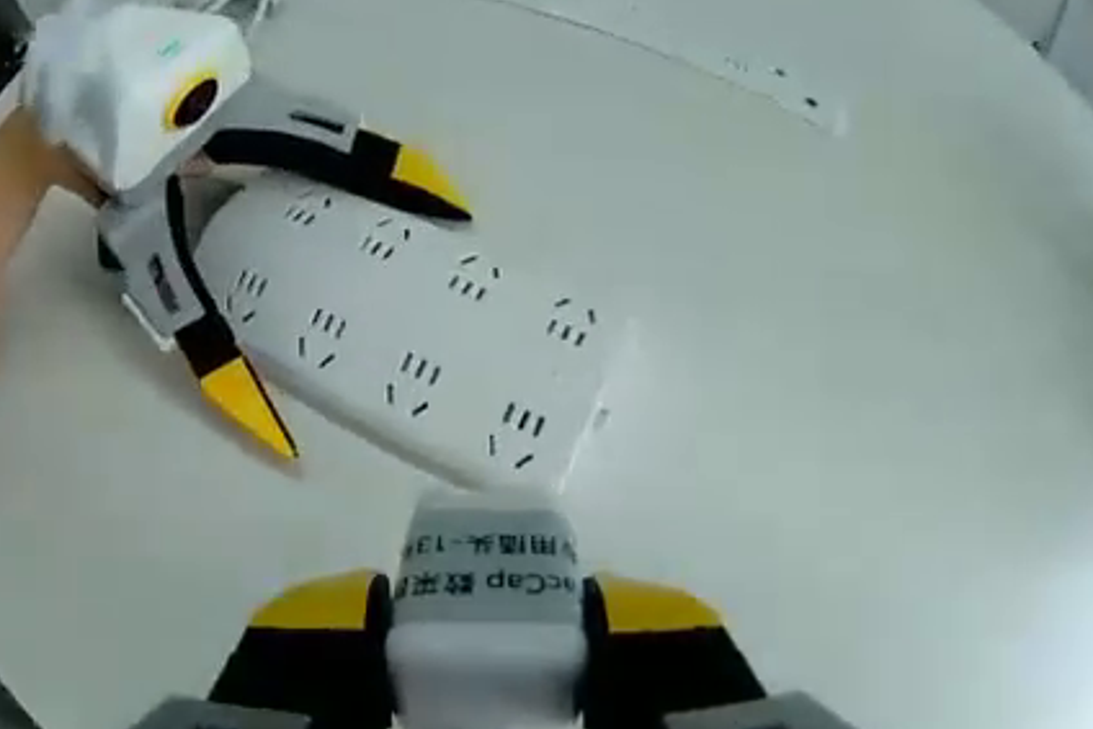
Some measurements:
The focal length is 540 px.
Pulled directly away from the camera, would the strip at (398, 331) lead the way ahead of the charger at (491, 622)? yes
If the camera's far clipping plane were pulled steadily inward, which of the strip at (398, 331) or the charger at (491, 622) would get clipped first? the strip
